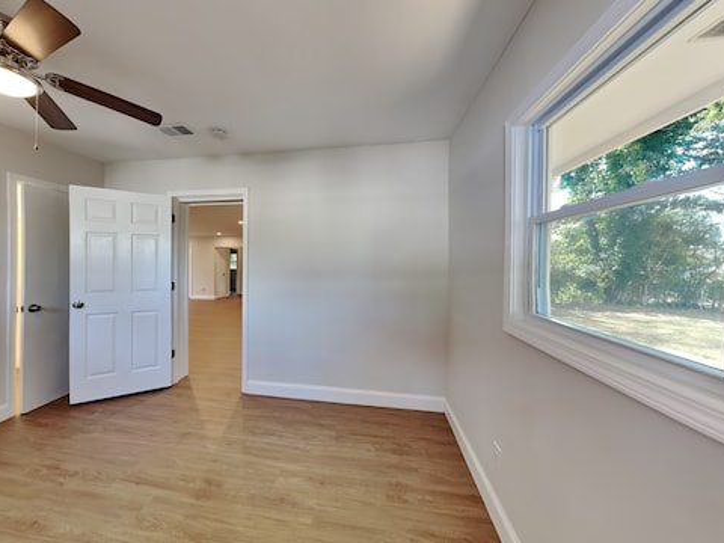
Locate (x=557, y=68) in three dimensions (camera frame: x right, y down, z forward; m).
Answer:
(0.68, -0.72, 1.26)

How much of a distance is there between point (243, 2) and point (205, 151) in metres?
2.06

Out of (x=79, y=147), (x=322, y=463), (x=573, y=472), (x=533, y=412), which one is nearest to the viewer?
(x=573, y=472)

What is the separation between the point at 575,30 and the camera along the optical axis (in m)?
1.17

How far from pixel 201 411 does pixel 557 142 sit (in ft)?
10.4

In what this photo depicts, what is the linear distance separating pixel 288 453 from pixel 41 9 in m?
2.53

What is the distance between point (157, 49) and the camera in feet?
5.34

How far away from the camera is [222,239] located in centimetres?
1189

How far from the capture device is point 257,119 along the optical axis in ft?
8.17

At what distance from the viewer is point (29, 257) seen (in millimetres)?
2632

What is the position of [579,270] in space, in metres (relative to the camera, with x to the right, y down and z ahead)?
(0.76, 0.00, 1.26)

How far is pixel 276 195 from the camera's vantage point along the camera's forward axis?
3.19 m

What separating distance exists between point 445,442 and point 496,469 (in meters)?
0.79

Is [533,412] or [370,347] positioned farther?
[370,347]

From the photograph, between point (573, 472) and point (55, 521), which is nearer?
point (573, 472)

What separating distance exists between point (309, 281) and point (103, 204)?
2.07m

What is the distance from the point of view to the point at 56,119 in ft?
5.48

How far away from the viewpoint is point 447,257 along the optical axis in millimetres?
3034

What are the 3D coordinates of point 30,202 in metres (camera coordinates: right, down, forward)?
(-2.87, -0.59, 2.64)

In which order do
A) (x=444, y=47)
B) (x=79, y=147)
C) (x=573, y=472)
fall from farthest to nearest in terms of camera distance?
(x=79, y=147) > (x=444, y=47) > (x=573, y=472)

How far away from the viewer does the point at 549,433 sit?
1.31m

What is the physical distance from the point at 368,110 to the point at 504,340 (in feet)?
5.78
